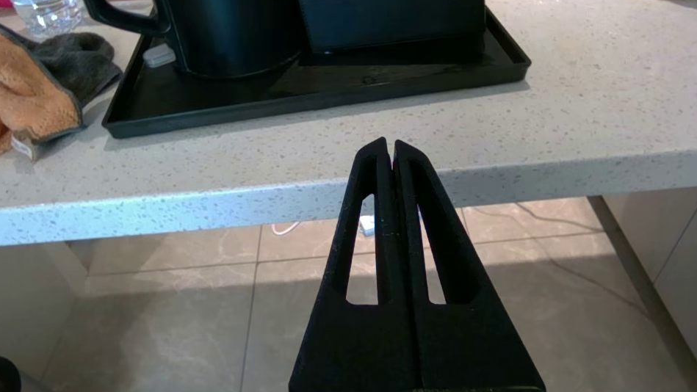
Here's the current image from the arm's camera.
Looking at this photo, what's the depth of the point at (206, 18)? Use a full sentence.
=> The distance between the lens and the point at (206, 18) is 41.6 centimetres.
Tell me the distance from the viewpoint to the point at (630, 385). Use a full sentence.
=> Relative to the camera, the point at (630, 385) sits at a depth of 104.1 centimetres.
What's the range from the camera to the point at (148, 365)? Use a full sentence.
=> The distance between the lens and the point at (148, 365) is 123.3 centimetres.
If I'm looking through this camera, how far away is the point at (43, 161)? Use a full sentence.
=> The distance from the camera to the point at (43, 161) is 40.2 centimetres.
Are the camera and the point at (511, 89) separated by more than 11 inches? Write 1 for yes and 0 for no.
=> 1
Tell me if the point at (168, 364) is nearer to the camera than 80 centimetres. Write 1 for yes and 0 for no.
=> 0
